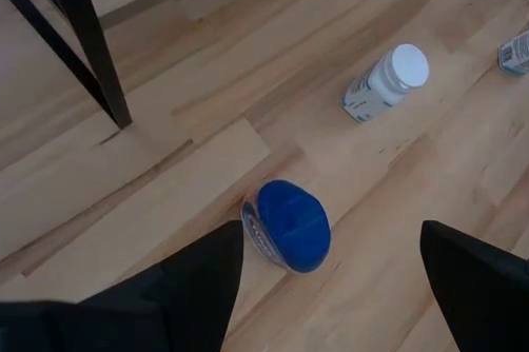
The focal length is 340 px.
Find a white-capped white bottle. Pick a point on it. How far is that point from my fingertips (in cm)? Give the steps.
Where the fingertips would meet: pixel (337, 238), depth ≈ 11.0 cm
White-capped white bottle: pixel (398, 74), depth ≈ 28.4 cm
Ahead = object depth - fingertip depth = 28.4 - 11.0 = 17.4 cm
Right of the fingertips ≈ 6.7 cm
Down from the fingertips ≈ -10.6 cm
Distance = √(ahead² + right² + down²) = √(17.4² + 6.7² + (-10.6)²) = 21.4 cm
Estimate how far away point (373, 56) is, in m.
0.380
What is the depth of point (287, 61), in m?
0.339
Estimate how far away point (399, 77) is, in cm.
28.4
